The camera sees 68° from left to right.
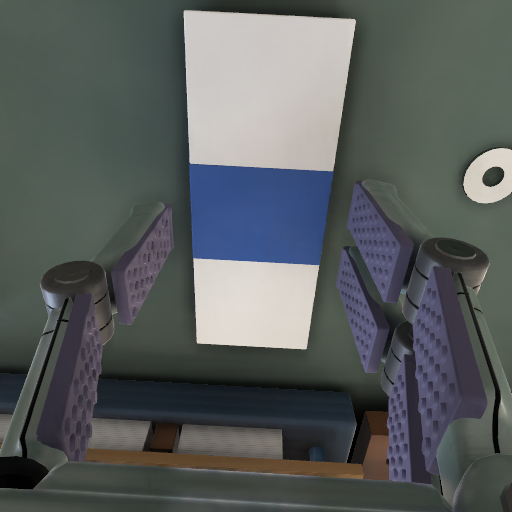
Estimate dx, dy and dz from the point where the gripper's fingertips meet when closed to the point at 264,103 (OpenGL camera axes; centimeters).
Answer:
(0.2, 5.2, -0.3)

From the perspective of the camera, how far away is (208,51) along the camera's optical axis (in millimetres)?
126

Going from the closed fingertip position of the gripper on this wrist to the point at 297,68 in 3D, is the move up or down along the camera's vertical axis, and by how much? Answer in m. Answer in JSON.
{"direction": "up", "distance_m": 0.061}

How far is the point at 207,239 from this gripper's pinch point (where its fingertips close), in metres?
0.04

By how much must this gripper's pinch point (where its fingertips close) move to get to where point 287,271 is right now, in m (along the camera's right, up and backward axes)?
(0.013, -0.008, -0.037)

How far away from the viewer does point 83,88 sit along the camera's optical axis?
0.15 metres

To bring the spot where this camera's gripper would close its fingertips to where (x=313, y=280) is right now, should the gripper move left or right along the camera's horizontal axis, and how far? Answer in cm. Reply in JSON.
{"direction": "right", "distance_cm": 2.5}

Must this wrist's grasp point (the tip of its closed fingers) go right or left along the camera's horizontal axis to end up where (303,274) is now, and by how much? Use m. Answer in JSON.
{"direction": "right", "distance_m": 0.020}

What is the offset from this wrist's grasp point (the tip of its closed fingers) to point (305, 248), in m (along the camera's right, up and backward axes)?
(0.020, 0.002, -0.030)

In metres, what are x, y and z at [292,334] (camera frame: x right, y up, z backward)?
(0.018, -0.038, -0.185)

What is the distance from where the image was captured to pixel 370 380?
0.23 m

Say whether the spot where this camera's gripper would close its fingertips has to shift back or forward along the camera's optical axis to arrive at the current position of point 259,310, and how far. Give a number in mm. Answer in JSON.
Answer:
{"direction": "forward", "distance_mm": 48}

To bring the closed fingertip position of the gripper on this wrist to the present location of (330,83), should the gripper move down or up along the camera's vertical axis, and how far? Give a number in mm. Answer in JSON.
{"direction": "up", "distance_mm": 57}

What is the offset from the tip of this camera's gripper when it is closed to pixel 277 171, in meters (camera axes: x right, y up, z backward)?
(0.008, 0.030, -0.014)

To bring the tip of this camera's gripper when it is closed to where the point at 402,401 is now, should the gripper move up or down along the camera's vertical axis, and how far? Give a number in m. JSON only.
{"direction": "down", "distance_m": 0.035}

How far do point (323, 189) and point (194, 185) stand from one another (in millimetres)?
50

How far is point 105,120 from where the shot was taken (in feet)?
0.52

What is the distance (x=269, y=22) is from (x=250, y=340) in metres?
0.13

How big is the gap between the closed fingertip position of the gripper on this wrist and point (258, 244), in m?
0.03

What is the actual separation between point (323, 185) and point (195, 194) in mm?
50
